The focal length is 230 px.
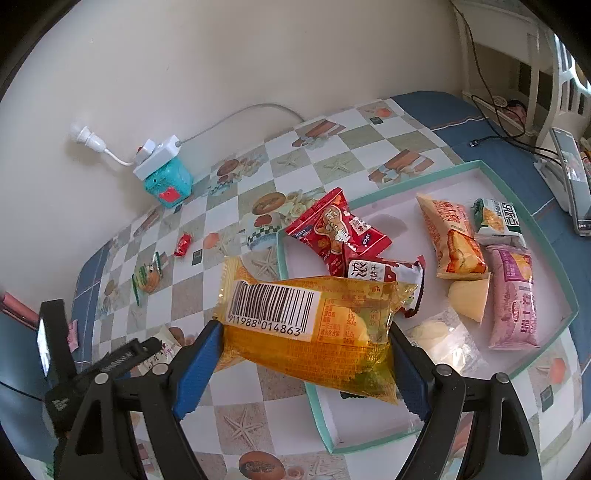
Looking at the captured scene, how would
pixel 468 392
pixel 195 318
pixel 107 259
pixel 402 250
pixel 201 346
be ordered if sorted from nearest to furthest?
pixel 468 392 < pixel 201 346 < pixel 402 250 < pixel 195 318 < pixel 107 259

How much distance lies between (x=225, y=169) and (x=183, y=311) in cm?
29.6

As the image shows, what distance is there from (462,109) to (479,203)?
31.6 cm

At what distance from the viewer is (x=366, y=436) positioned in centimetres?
15.1

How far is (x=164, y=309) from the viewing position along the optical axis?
30.3 centimetres

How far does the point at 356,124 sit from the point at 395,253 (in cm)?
28.3

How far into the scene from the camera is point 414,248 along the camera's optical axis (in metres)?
0.22

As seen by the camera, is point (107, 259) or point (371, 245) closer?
point (371, 245)

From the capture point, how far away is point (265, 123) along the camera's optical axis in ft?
1.35

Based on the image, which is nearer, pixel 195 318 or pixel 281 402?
pixel 281 402

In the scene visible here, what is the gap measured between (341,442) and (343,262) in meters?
0.17

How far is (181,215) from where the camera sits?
1.334 feet

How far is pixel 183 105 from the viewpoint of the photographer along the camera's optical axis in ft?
1.07

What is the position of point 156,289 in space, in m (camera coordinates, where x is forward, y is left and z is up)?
(0.329, 0.242, -0.050)

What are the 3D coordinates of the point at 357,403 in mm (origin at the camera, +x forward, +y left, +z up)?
(170, -52, -128)

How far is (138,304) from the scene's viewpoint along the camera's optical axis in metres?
0.32

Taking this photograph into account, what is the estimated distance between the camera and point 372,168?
29.7 centimetres
